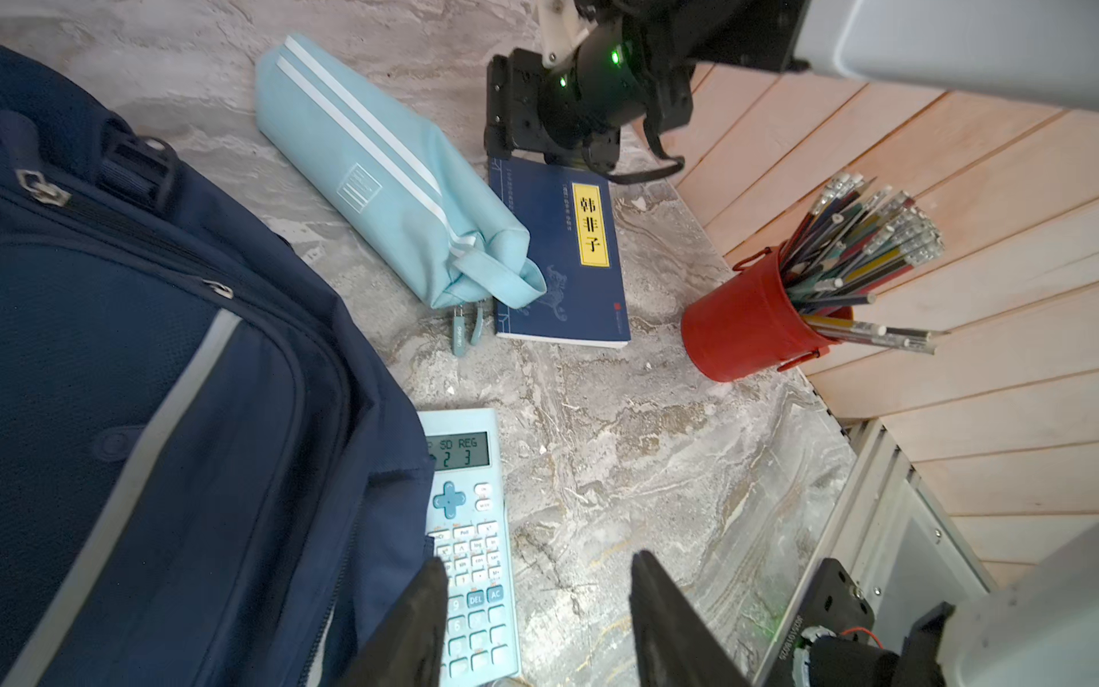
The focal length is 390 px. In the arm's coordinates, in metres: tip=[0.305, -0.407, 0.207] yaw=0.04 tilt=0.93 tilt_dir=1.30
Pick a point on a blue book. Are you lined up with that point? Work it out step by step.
Blue book: at (565, 255)
Going straight down, the gripper lands at: (425, 547)
Error right in the image ≈ 0.105 m
Error up in the image ≈ 0.239 m
Image right, in the arm's axes = (cos(yaw), sin(yaw)) = (cos(0.04), sin(0.04)) = (0.999, 0.040)
Image up, in the arm's axes = (-sin(yaw), cos(yaw)) = (-0.040, 0.999)
Move = error right × image right + error up × image up = 0.105 × (0.999, 0.040) + 0.239 × (-0.040, 0.999) = (0.095, 0.243) m
Target = tip + move = (0.305, -0.407) + (0.095, 0.243) = (0.400, -0.164) m
Length of the move = √(0.095² + 0.243²) = 0.261 m
Lined up (within 0.02 m)? 0.261 ≥ 0.02, so no
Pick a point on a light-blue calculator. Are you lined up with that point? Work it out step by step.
Light-blue calculator: at (470, 522)
Going straight down, the gripper lands at: (425, 547)
Error right in the image ≈ 0.025 m
Error up in the image ≈ 0.014 m
Image right, in the arm's axes = (cos(yaw), sin(yaw)) = (cos(0.04), sin(0.04)) = (0.999, 0.040)
Image up, in the arm's axes = (-sin(yaw), cos(yaw)) = (-0.040, 0.999)
Move = error right × image right + error up × image up = 0.025 × (0.999, 0.040) + 0.014 × (-0.040, 0.999) = (0.024, 0.015) m
Target = tip + move = (0.305, -0.407) + (0.024, 0.015) = (0.329, -0.392) m
Length of the move = √(0.024² + 0.015²) = 0.028 m
Lined up (within 0.02 m)? 0.028 ≥ 0.02, so no
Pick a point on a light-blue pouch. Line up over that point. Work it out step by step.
Light-blue pouch: at (381, 172)
Going straight down, the gripper lands at: (425, 547)
Error right in the image ≈ -0.065 m
Error up in the image ≈ 0.237 m
Image right, in the arm's axes = (cos(yaw), sin(yaw)) = (cos(0.04), sin(0.04)) = (0.999, 0.040)
Image up, in the arm's axes = (-sin(yaw), cos(yaw)) = (-0.040, 0.999)
Move = error right × image right + error up × image up = -0.065 × (0.999, 0.040) + 0.237 × (-0.040, 0.999) = (-0.074, 0.234) m
Target = tip + move = (0.305, -0.407) + (-0.074, 0.234) = (0.231, -0.173) m
Length of the move = √((-0.074)² + 0.234²) = 0.245 m
Lined up to begin with (within 0.02 m)? 0.245 ≥ 0.02, so no
